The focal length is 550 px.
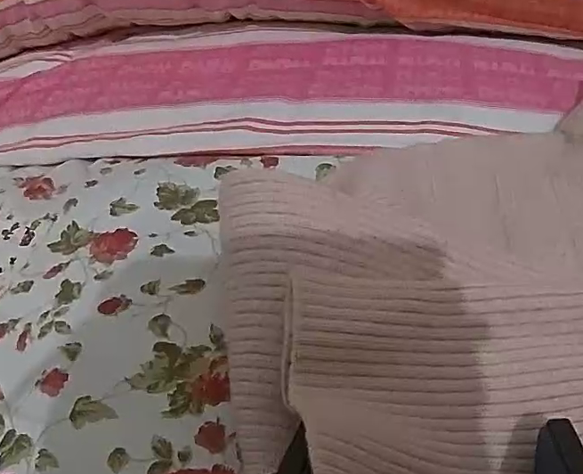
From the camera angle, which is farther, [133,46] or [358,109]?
[133,46]

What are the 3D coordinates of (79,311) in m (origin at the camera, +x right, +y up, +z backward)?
(-0.073, -0.023, -0.174)

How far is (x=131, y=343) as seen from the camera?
0.16 meters

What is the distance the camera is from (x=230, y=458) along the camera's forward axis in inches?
4.99

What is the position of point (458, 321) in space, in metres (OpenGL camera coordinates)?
(0.038, -0.019, -0.121)

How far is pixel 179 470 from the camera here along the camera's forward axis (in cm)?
12.5

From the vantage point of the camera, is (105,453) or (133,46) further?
(133,46)

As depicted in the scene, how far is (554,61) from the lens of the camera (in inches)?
10.18

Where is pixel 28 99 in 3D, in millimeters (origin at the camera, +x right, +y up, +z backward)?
(-167, 86, -306)

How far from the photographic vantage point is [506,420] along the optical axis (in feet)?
0.34

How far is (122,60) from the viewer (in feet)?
1.04

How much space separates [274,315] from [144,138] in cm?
15.9

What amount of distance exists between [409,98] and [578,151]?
0.08 m

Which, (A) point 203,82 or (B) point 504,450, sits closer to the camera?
(B) point 504,450

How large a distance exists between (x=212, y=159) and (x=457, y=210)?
0.11 metres

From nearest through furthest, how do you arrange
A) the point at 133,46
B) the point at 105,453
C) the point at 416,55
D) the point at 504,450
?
the point at 504,450 → the point at 105,453 → the point at 416,55 → the point at 133,46

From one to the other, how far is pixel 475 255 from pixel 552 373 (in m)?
0.04

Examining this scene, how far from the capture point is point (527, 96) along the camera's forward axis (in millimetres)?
242

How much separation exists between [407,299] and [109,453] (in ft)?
0.28

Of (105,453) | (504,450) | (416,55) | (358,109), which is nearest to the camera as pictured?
(504,450)

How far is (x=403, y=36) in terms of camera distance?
0.29 metres

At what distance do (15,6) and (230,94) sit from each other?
0.619 ft

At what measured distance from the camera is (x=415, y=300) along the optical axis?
0.12 m
